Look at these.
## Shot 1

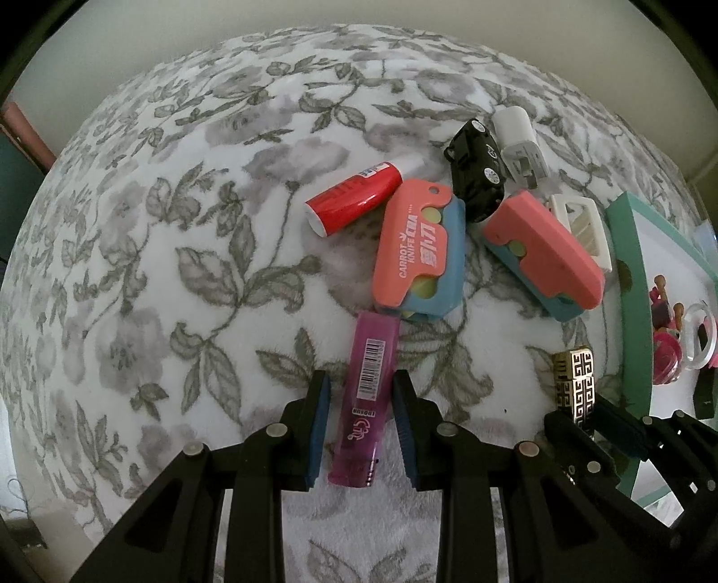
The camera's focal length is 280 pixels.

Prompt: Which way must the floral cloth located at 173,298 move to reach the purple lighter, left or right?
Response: right

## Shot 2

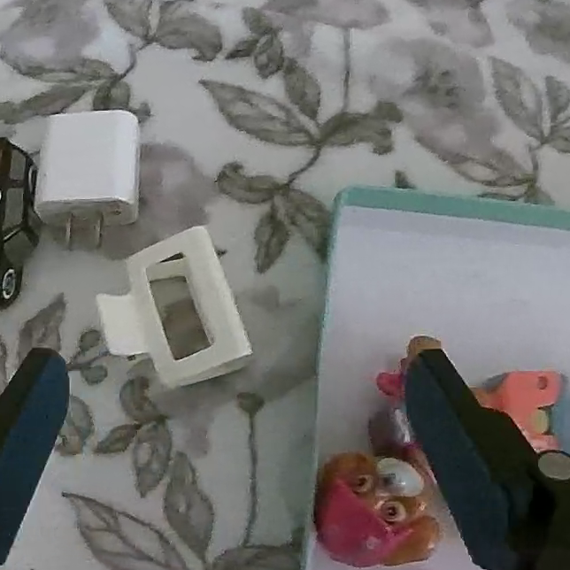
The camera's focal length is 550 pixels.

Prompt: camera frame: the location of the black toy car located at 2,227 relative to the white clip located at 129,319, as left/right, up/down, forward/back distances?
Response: 0.052 metres to the left, then 0.032 metres up, then 0.007 metres forward

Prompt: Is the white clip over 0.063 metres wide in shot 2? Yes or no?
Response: no

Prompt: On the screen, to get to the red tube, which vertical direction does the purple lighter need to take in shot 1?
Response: up

